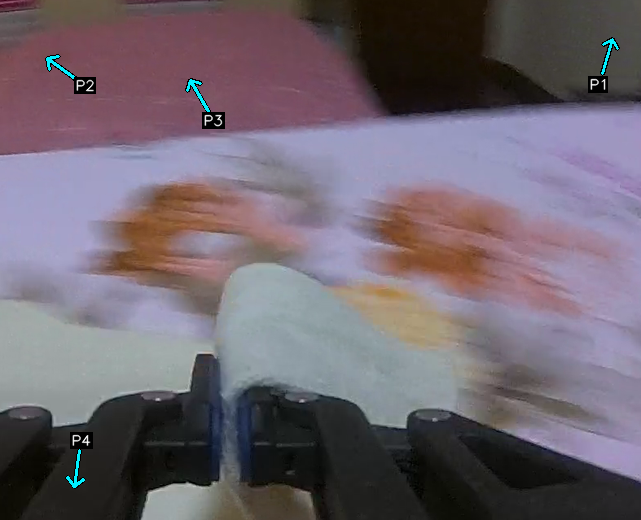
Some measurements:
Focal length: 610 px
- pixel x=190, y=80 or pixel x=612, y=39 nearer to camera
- Pixel x=190, y=80.
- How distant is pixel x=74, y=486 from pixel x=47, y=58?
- 1.63 m.
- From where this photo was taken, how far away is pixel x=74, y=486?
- 0.07 m.
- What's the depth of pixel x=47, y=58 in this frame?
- 1.44 m.
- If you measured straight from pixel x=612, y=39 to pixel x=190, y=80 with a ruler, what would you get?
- 2.02 m.
